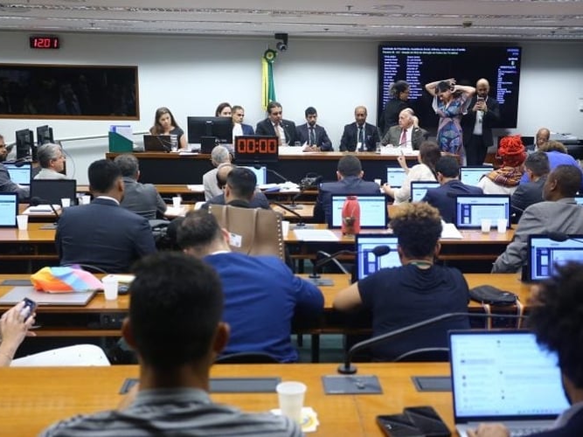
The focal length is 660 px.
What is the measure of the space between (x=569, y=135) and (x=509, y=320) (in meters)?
9.27

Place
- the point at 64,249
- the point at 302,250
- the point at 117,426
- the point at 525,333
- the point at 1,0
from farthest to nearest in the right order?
the point at 1,0 > the point at 302,250 > the point at 64,249 > the point at 525,333 > the point at 117,426

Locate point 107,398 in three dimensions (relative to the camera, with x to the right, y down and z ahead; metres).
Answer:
(-0.60, 0.58, 2.18)

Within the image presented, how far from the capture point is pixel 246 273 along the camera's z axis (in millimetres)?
2668

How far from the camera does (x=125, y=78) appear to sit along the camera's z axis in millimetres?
11486

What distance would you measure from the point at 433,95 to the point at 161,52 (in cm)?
471

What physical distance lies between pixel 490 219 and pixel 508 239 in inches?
14.6

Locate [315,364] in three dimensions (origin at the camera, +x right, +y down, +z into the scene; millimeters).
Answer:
(91, 540, 2444)

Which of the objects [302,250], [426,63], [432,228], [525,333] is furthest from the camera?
[426,63]

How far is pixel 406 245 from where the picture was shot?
2770 mm

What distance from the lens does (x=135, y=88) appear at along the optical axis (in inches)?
454

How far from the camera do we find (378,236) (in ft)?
12.3

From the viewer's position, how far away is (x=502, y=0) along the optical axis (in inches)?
292

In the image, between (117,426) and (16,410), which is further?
(16,410)

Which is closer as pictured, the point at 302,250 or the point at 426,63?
the point at 302,250

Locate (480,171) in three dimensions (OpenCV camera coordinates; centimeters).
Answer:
(200, -49, 694)

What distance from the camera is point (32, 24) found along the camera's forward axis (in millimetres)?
10351

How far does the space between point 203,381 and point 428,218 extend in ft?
5.52

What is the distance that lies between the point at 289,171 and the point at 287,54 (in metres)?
3.81

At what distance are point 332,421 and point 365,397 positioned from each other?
21 cm

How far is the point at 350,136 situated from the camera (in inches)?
417

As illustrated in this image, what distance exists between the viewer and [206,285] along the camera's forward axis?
4.30 ft

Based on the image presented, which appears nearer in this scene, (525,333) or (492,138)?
(525,333)
